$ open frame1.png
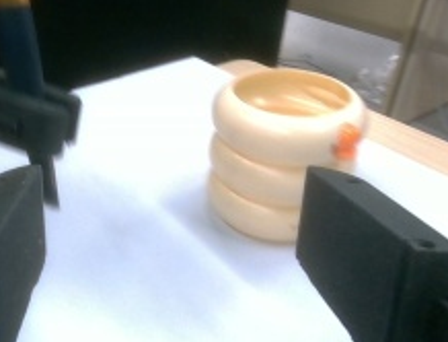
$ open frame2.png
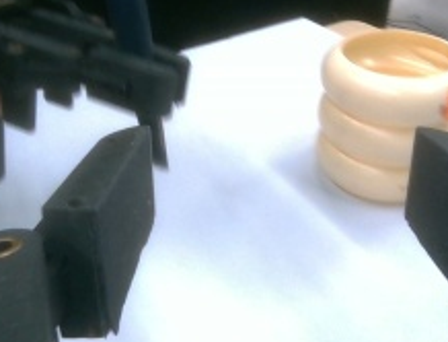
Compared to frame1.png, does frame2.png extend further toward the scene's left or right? left
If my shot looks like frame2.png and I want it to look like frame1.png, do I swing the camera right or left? right
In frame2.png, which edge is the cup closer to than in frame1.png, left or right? right
